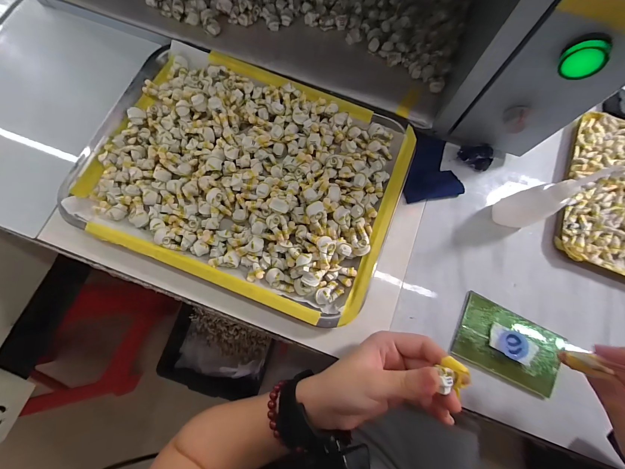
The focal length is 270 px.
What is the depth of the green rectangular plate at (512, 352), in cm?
27.5
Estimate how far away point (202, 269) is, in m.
0.284
